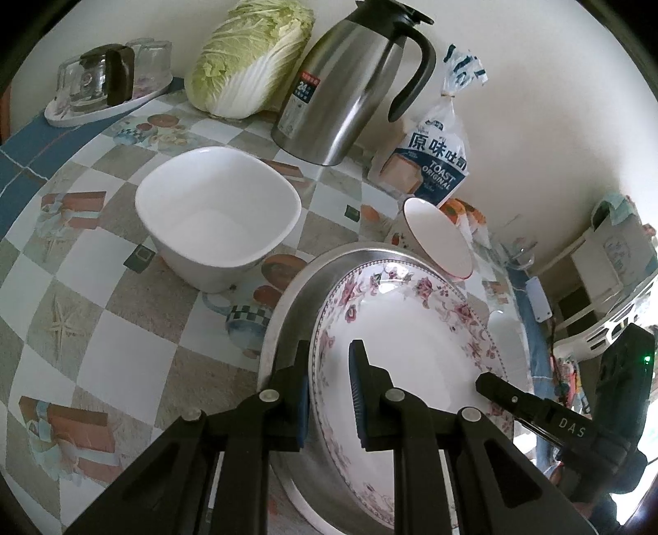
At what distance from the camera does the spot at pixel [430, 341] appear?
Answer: The range from the camera to the spot at pixel [430, 341] is 188 mm.
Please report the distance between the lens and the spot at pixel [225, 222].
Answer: The spot at pixel [225, 222] sits 216 mm from the camera.
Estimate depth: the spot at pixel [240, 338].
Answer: The depth of the spot at pixel [240, 338] is 174 mm.
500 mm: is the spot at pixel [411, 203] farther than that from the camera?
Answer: nope
